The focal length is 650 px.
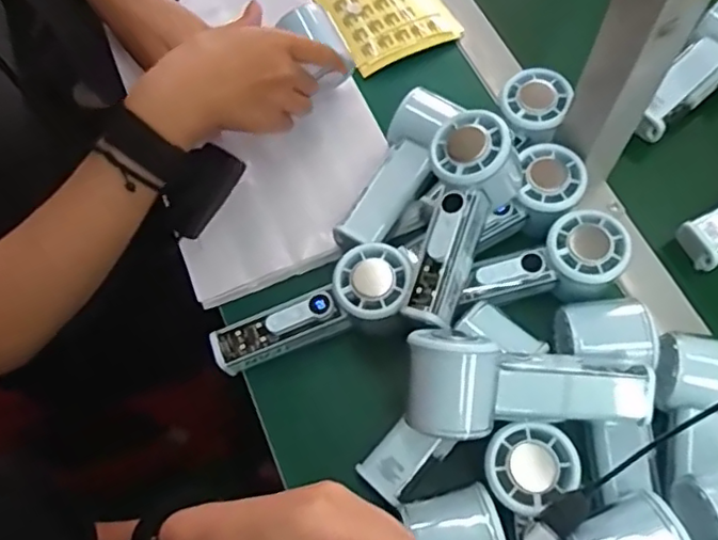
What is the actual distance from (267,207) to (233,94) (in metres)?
0.138

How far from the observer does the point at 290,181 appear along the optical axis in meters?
0.579

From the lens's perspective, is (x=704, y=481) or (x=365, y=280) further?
(x=365, y=280)

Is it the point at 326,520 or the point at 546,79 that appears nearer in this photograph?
the point at 326,520

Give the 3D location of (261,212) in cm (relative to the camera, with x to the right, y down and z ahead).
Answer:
(-8.5, -5.0, 56.7)

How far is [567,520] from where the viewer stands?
38.5 cm

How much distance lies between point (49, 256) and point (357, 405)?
0.270 metres

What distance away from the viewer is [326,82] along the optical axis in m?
0.581

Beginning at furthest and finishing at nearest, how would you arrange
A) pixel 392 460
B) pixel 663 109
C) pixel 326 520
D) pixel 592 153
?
pixel 663 109, pixel 592 153, pixel 392 460, pixel 326 520

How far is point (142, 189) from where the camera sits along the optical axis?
17.40 inches

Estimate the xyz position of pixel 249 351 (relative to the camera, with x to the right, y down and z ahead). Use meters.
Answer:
(-0.080, 0.059, 0.470)

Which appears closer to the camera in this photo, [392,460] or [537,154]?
[392,460]

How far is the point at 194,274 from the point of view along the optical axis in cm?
50.0

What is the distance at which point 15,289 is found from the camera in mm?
444

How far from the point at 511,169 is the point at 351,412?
9.50 inches

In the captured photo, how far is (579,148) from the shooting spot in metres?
0.502

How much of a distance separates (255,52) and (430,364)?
24.7 cm

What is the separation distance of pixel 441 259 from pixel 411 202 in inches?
3.75

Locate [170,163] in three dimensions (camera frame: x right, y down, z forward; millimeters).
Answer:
(-133, -75, 453)

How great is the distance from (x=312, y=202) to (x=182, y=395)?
36.3 centimetres

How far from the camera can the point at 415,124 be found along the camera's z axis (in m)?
0.526

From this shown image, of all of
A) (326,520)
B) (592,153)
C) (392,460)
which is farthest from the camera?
(592,153)

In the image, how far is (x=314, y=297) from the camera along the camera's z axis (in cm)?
47.2
